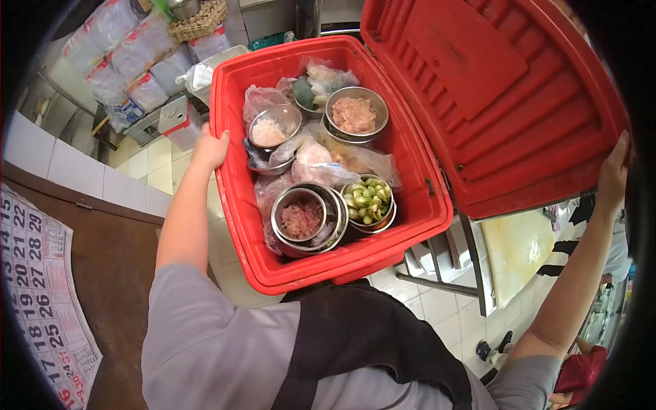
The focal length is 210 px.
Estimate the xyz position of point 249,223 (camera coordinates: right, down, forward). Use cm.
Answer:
(-15.6, 3.0, 44.0)

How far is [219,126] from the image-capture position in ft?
1.431

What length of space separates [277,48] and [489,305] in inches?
39.55

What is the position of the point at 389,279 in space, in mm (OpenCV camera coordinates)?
(446, 456, 1267)

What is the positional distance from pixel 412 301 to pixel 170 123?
2.014 metres

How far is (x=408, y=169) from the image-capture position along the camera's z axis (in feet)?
1.704

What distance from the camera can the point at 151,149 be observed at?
125.1 centimetres

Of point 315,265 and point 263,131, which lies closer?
point 315,265

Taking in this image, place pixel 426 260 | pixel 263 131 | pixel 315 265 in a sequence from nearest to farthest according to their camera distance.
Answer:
pixel 315 265
pixel 263 131
pixel 426 260

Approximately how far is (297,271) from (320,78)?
1.834ft

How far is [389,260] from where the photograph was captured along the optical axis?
1.332 feet

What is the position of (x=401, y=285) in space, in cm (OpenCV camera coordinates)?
(53.9, 50.3, 127.3)

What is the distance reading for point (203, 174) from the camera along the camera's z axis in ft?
1.136

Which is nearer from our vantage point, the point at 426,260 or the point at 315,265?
the point at 315,265

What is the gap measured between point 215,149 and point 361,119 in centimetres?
38.5

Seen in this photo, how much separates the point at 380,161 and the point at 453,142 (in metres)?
0.189

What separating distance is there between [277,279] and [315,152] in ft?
1.113

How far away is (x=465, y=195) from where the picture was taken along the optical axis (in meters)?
0.407

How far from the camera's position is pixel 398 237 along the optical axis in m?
0.408

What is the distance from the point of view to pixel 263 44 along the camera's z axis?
3.329ft

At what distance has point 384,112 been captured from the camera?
531 millimetres

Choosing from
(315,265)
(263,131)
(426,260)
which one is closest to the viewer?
(315,265)

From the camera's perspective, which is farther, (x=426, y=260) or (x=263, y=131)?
(x=426, y=260)
